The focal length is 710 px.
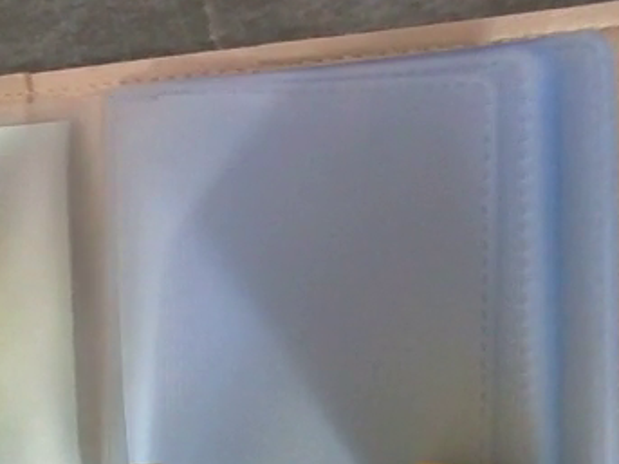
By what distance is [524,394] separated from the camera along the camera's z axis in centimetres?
8.8

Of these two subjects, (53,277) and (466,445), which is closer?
(466,445)

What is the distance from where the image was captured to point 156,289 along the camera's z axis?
0.359ft

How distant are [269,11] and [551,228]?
52mm

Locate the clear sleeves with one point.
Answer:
[316, 277]

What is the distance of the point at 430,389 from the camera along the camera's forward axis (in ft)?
0.30

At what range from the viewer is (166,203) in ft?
0.35

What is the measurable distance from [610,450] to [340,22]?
0.221ft

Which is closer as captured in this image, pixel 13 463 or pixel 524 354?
pixel 524 354

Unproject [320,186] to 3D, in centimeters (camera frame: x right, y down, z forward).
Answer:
(0.1, -0.6, 9.7)

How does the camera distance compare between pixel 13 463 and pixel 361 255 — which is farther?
pixel 13 463

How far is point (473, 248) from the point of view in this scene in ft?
0.29

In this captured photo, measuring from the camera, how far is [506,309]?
8.8 cm

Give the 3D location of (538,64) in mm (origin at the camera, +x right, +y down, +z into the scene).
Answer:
(27, -20, 85)

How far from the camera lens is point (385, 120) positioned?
93mm

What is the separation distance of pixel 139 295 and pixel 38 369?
27 mm

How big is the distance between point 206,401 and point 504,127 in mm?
59

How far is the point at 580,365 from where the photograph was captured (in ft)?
0.29
